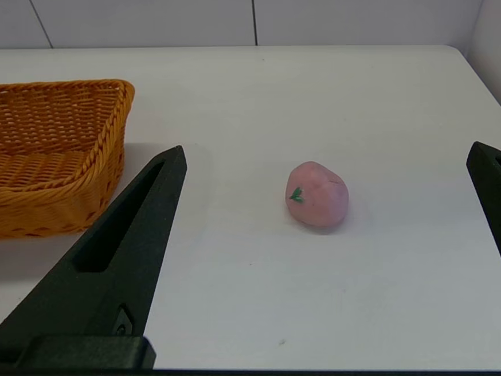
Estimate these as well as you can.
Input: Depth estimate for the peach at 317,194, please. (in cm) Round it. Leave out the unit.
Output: 31
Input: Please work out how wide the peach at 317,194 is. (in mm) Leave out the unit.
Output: 58
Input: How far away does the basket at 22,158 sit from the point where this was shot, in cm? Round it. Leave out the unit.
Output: 41
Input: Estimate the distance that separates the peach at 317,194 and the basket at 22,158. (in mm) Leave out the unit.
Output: 340
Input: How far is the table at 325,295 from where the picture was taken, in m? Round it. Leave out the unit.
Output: 0.28
